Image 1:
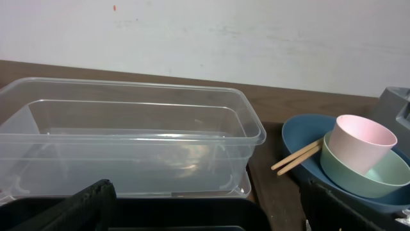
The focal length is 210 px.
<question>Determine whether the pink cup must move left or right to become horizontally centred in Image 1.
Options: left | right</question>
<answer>left</answer>
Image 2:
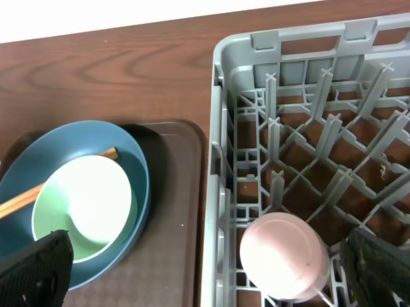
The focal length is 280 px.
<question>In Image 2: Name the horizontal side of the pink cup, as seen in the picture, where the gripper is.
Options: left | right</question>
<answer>left</answer>
